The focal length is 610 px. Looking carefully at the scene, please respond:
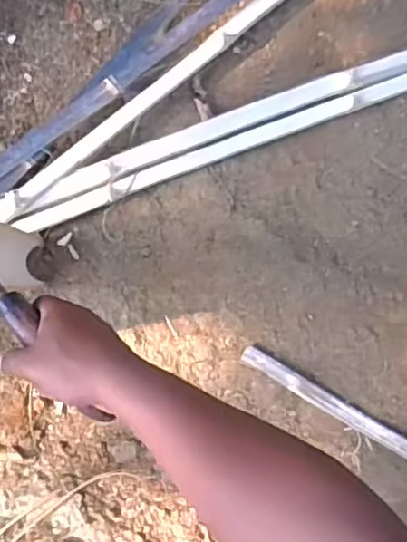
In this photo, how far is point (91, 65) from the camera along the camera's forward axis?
1.102m

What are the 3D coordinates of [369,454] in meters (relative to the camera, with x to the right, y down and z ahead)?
(0.292, 0.324, 1.067)

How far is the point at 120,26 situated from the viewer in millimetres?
1106

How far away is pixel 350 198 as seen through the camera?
1.096m

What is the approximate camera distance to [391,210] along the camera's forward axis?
1094 millimetres

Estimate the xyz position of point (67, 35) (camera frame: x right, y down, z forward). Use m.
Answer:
(-0.240, -0.413, 1.102)

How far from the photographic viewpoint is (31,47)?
109.7cm

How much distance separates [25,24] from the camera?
110.2 cm

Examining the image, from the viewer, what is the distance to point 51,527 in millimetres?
1024

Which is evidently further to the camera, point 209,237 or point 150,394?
point 209,237

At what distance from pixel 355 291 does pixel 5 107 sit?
2.263 ft

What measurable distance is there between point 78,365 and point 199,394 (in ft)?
0.309

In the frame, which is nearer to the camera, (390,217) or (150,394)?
(150,394)

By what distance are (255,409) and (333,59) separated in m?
0.643

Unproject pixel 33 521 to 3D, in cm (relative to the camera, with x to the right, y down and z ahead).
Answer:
(-29.5, 43.5, 102.6)

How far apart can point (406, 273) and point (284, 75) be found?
411 millimetres

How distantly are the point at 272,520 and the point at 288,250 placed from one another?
74.8 centimetres

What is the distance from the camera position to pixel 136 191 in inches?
41.44

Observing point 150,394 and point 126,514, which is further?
point 126,514

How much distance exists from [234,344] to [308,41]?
1.832 feet

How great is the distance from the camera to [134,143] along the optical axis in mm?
1093
